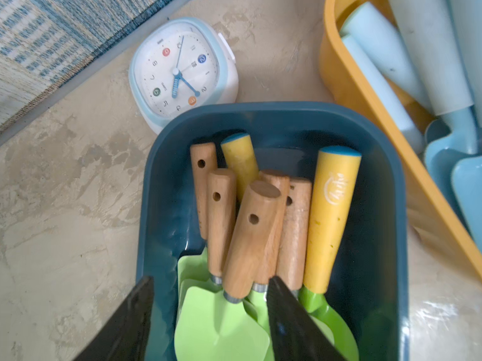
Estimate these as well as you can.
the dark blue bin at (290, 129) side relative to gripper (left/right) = right
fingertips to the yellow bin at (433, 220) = 13.1 centimetres to the right; 0.5 centimetres up; 3.7 centimetres forward
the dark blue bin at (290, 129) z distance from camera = 16.2 centimetres
